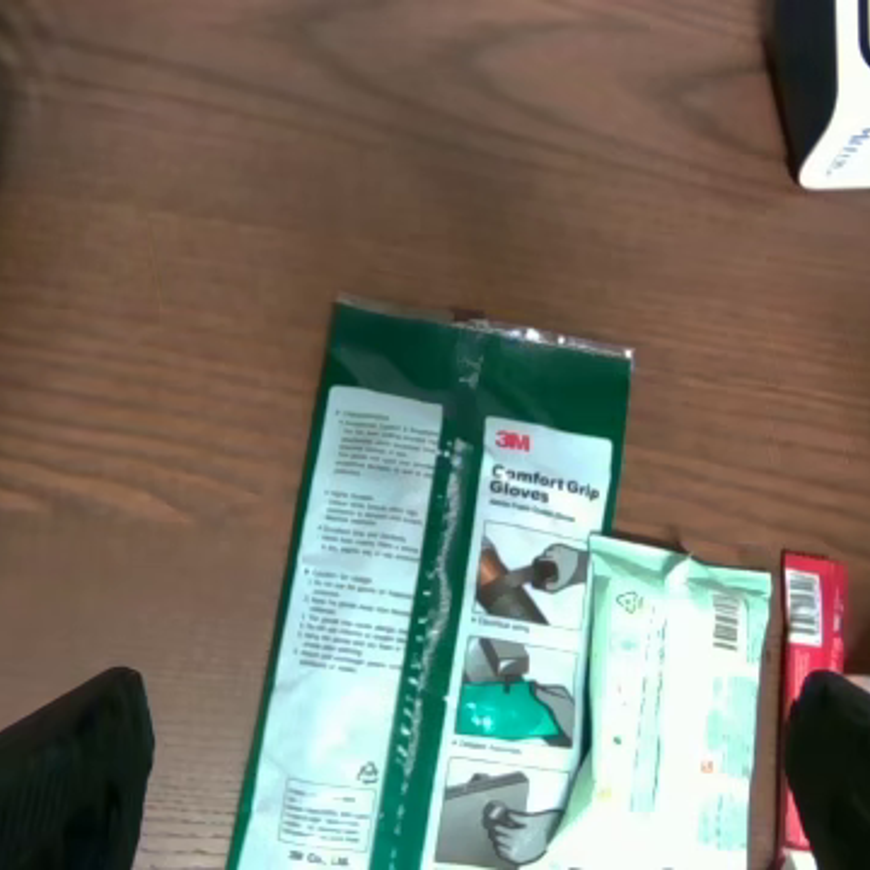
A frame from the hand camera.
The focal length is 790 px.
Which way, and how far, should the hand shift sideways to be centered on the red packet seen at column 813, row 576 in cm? Right 16.0 centimeters
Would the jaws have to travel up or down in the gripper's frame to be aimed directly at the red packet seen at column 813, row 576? Down
